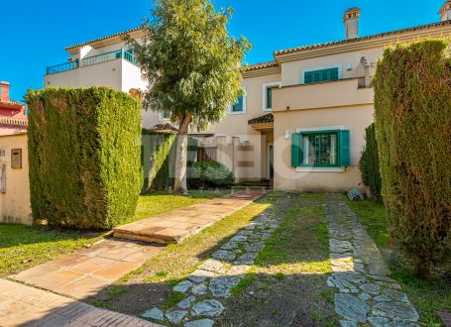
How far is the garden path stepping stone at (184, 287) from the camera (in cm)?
319.5
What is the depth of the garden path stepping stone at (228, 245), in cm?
469.1
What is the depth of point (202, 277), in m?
3.465
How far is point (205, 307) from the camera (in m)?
2.709
